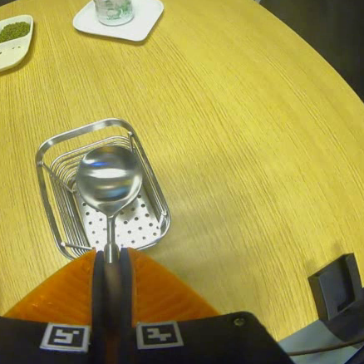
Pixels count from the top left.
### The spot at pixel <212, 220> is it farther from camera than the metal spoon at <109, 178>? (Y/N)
Y

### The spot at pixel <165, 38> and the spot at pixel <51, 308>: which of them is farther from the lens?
spot at pixel <165, 38>

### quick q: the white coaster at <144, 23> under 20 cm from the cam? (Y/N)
N

